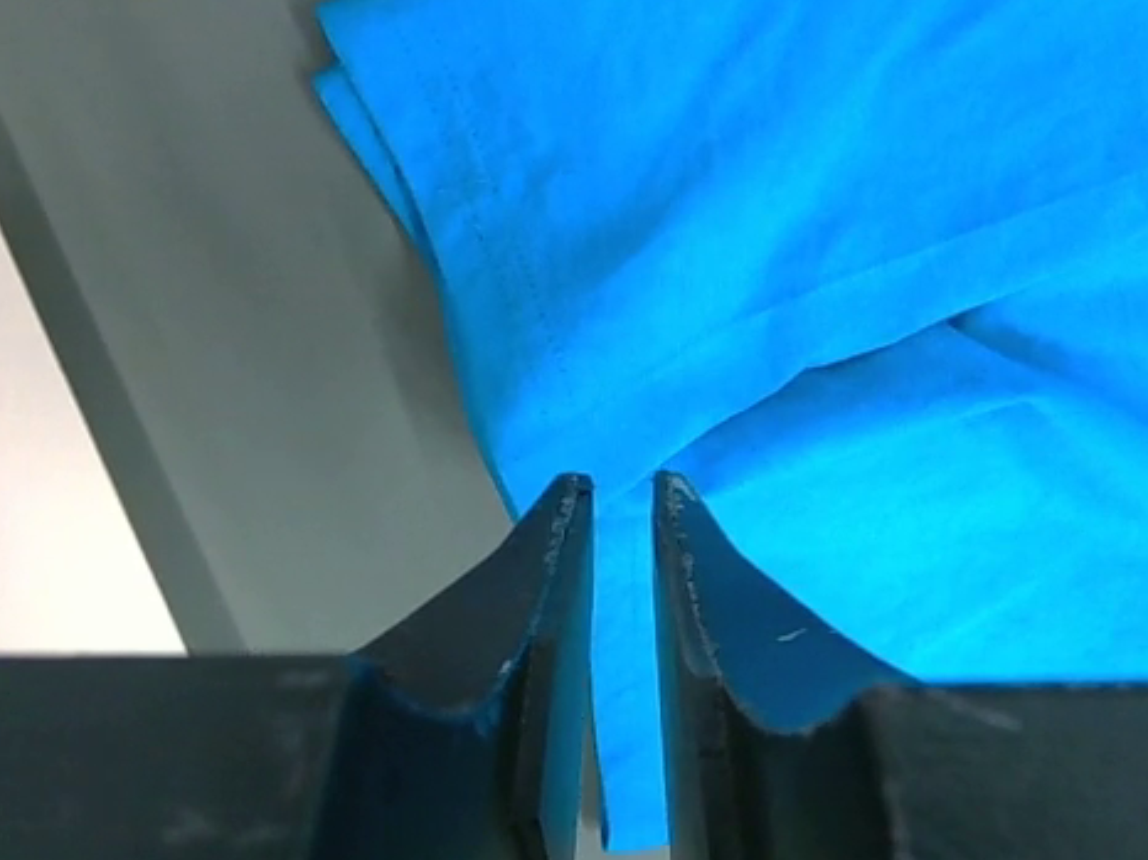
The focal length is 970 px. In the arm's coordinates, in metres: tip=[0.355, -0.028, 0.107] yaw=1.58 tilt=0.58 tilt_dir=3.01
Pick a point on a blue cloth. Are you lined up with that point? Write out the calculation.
Blue cloth: pixel (888, 161)
Going straight down, the gripper lands at: (593, 364)
Gap right in the picture ≈ 0.070 m
Gap up in the picture ≈ 0.043 m
Picture right, in the arm's axes = (cos(yaw), sin(yaw)) = (cos(1.58), sin(1.58)) = (-0.009, 1.000)
Picture up, in the arm's axes = (-sin(yaw), cos(yaw)) = (-1.000, -0.009)
Move = gap right · picture right + gap up · picture up = 0.070 · (-0.009, 1.000) + 0.043 · (-1.000, -0.009) = (-0.044, 0.070) m
Target = tip + move = (0.355, -0.028) + (-0.044, 0.070) = (0.311, 0.042) m
Length of the move = √((-0.044)² + 0.070²) = 0.083 m
Lined up (within 0.02 m)? 0.083 ≥ 0.02, so no
